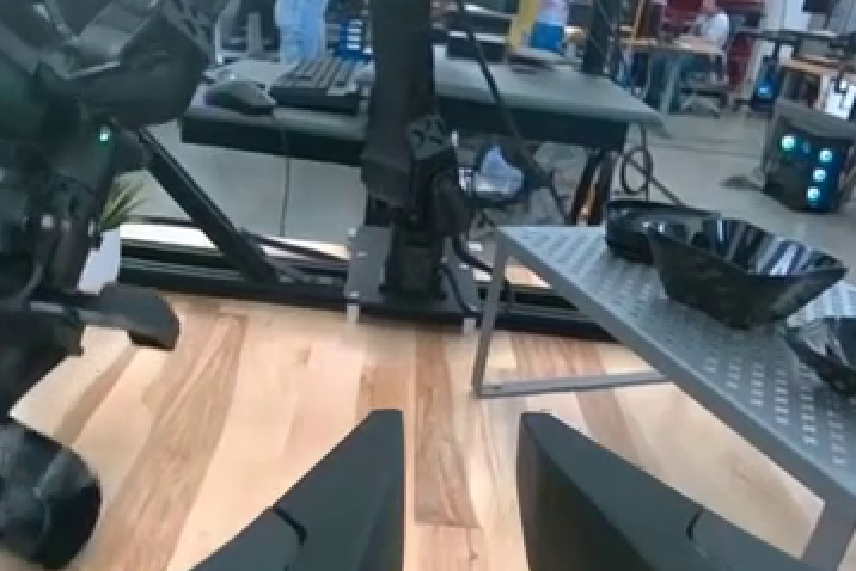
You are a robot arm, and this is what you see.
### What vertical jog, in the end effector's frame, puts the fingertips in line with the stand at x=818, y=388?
Down by 11.5 centimeters.

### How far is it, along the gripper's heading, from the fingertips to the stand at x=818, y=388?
24.3 centimeters.

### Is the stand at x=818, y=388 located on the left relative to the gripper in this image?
no

